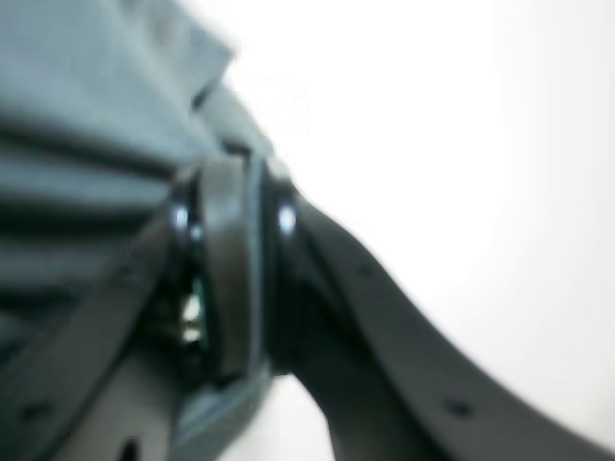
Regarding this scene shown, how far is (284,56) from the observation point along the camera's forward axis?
0.765ft

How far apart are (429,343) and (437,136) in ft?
0.718

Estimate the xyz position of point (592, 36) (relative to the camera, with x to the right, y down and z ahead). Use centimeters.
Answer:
(16.1, -11.1, 31.1)

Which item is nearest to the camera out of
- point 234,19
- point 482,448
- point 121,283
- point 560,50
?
point 482,448

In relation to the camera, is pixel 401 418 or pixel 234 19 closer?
pixel 401 418

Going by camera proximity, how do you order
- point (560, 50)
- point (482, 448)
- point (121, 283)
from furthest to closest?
point (560, 50), point (121, 283), point (482, 448)

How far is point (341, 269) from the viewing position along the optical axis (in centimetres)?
8.3

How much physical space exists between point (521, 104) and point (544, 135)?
2.4 cm

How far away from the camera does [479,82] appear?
0.281 m

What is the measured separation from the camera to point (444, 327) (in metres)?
0.285

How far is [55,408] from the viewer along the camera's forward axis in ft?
0.181

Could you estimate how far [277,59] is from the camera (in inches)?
9.13

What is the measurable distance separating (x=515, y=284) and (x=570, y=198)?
0.062 metres

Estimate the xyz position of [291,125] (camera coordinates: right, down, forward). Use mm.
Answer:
(-8, -48, 237)

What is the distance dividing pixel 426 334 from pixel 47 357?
0.050 m

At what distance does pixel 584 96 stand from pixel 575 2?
5.2 cm

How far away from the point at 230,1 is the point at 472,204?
16.2cm

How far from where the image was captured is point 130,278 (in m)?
0.080

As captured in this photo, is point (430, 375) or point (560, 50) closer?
point (430, 375)

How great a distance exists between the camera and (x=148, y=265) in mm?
83

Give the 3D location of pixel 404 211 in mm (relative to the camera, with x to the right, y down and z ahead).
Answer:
(48, -10, 269)

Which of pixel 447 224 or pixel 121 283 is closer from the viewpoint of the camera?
pixel 121 283

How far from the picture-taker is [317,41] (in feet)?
0.787
